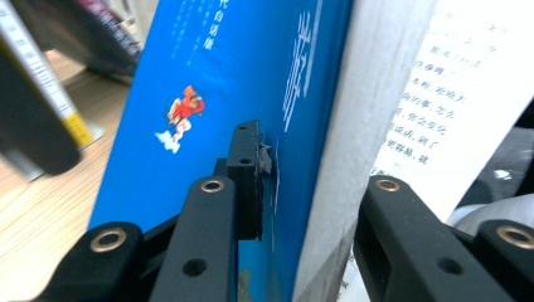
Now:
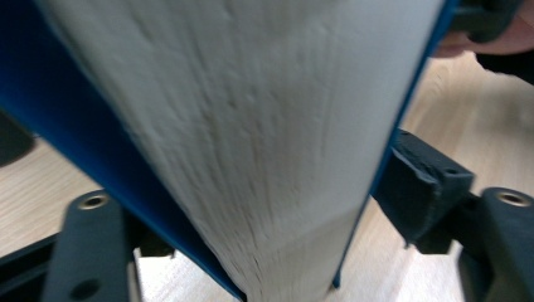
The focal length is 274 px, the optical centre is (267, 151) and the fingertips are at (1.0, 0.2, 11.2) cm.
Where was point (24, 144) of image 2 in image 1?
[73, 157]
